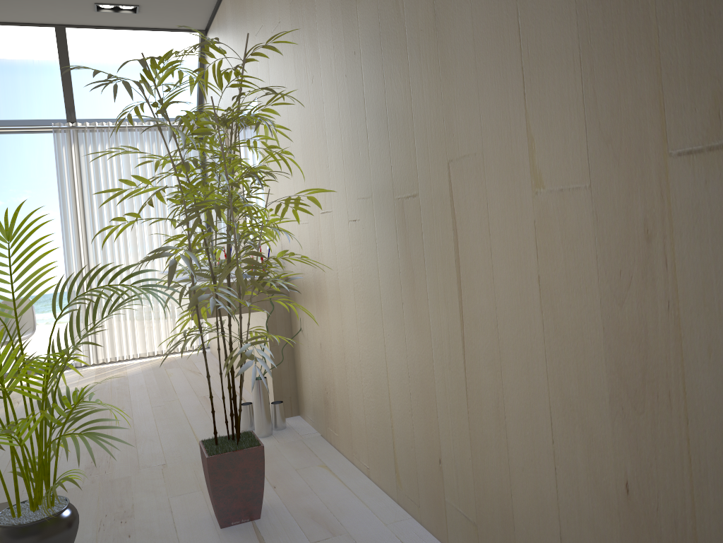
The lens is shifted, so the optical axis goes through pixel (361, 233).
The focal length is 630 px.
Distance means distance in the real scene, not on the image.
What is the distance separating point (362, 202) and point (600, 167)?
1.23 m

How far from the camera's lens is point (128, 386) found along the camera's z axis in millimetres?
4538

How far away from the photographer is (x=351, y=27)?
2.31m

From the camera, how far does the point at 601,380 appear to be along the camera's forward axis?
1.25m

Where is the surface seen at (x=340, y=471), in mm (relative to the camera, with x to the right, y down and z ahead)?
(-87, 989, 2602)

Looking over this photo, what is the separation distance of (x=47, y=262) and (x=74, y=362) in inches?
411

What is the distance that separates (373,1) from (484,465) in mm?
1504

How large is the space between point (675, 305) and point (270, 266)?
4.65ft

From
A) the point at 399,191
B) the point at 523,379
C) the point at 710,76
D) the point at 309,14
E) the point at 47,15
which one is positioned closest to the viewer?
the point at 710,76

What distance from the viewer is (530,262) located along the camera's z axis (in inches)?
56.5

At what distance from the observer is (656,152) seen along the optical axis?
1084 millimetres

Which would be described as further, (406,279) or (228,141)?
(228,141)

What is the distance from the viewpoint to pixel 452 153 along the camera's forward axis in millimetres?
1717

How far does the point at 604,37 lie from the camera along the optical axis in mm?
1172

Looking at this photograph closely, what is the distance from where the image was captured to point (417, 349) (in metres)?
2.02

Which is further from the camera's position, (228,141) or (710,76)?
(228,141)

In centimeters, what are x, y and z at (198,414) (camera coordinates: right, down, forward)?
(-95, 105, 364)

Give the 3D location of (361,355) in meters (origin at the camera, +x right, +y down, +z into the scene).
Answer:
(0.00, 0.48, 2.49)

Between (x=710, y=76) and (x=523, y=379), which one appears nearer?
(x=710, y=76)

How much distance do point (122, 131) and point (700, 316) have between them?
17.4 ft

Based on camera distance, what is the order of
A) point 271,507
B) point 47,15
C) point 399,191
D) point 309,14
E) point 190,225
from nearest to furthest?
point 399,191, point 271,507, point 309,14, point 47,15, point 190,225

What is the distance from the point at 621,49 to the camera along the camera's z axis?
3.73 feet

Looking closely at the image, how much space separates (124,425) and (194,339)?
181 centimetres
